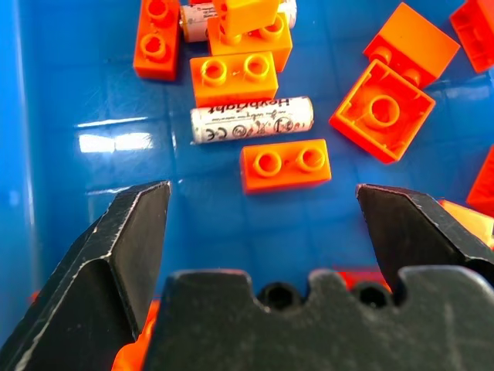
What's the real length of the battery seen at (287, 115), longest dimension? [inches] Reply in plain English. My estimate is 1.9 in.
Does the battery seen at (287, 115) measure less than 0.96 in from side to side? Yes
Could you estimate how far the battery seen at (287, 115) is from the camera? [inches] Reply in plain English. It's roughly 4.6 in from the lens.
